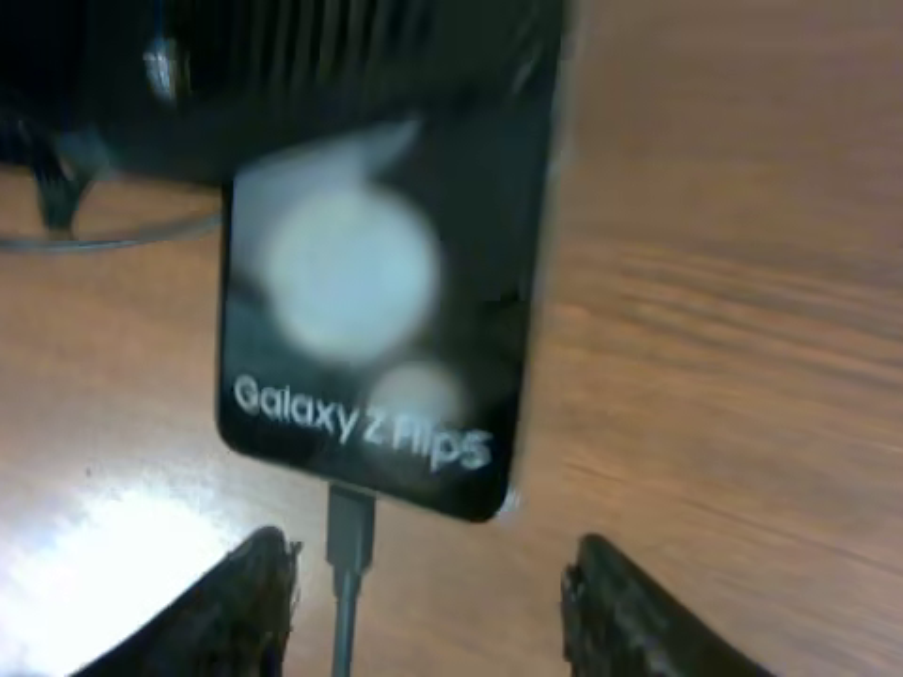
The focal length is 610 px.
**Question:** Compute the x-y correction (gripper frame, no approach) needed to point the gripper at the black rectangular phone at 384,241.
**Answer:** left by 0.4 inches / up by 1.6 inches

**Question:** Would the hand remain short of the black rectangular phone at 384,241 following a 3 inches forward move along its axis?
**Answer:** no

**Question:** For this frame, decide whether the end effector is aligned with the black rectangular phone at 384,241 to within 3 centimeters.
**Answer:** no

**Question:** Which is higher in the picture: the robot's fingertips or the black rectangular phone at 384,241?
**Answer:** the black rectangular phone at 384,241

